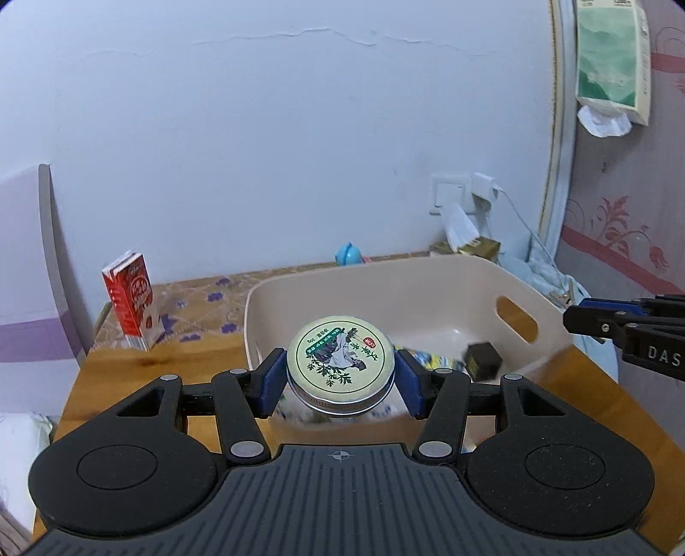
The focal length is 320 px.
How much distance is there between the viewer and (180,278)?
0.577 metres

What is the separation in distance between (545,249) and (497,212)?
21.7cm

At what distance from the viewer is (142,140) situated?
439mm

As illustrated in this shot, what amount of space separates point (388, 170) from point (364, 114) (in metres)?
0.123

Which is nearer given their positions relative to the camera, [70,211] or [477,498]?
[477,498]

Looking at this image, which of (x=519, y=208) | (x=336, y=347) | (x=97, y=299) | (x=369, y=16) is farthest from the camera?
(x=519, y=208)

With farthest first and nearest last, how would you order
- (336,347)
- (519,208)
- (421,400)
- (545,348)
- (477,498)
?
(519,208) > (545,348) > (336,347) > (421,400) > (477,498)

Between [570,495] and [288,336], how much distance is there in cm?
34.4

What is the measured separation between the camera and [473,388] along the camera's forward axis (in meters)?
0.096

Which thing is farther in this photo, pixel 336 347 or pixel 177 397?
pixel 336 347

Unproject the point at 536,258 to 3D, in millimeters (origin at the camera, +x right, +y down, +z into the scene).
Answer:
(527, -57, 749)

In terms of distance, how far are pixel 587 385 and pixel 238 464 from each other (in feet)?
1.475

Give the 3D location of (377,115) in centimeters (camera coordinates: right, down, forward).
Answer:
(6.8, -30.8, 54.0)

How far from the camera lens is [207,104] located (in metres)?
0.449

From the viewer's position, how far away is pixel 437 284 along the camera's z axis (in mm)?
397

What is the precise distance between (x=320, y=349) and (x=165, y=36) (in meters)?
0.578

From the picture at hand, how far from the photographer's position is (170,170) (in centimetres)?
48.1

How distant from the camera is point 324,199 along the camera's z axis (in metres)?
0.590

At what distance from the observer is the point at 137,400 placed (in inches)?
2.98

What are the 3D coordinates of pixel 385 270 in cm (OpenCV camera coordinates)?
(5.1, -1.1, 36.8)

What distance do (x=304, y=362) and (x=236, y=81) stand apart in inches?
20.11

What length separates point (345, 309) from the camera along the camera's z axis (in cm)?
37.3

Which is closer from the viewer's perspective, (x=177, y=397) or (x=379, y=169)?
(x=177, y=397)
